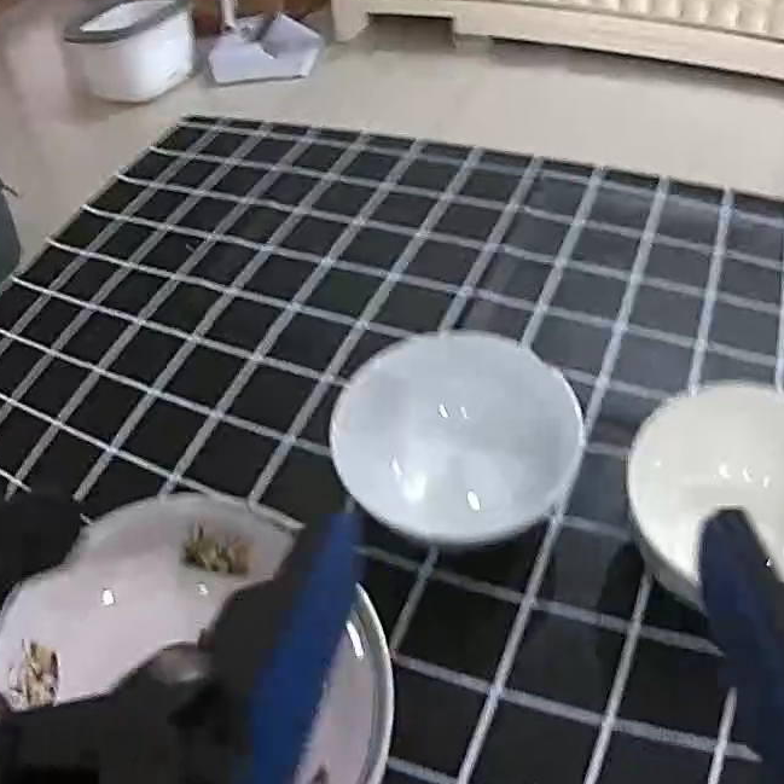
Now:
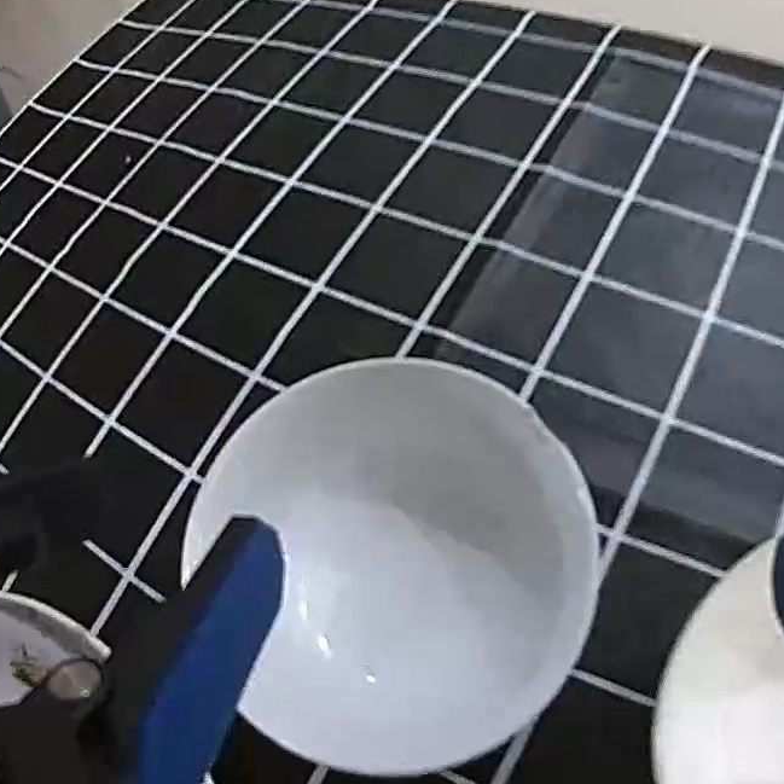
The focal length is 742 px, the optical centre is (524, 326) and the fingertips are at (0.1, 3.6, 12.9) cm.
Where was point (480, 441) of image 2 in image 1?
[511, 398]
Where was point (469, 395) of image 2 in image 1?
[494, 357]
